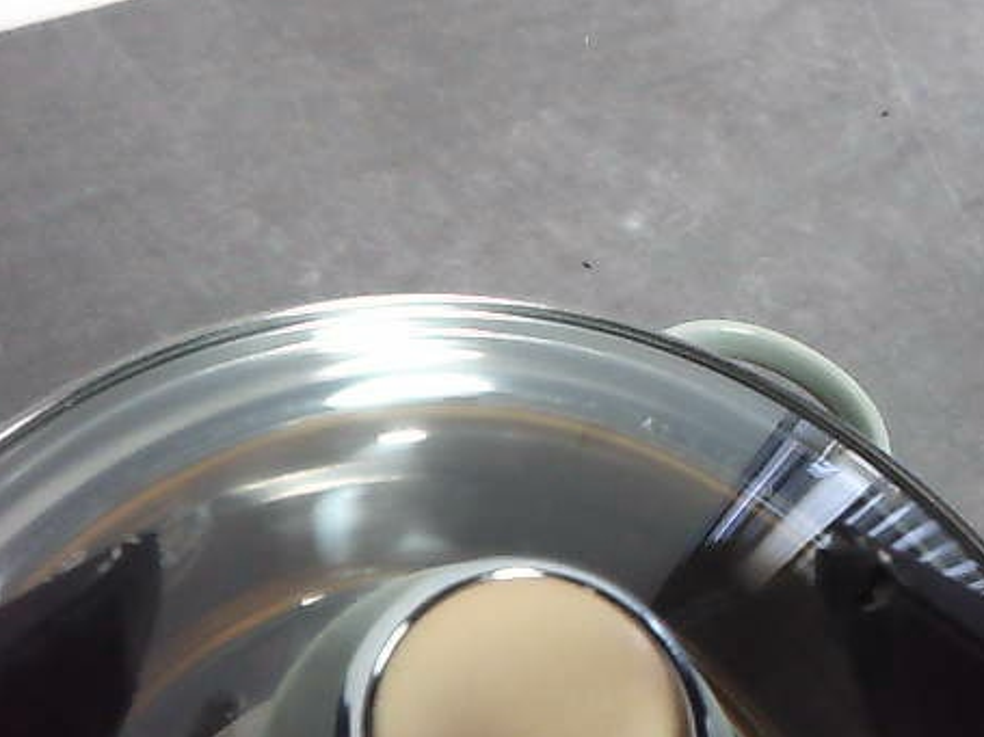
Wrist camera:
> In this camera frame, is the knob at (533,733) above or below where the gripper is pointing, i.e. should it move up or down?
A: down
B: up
A: down
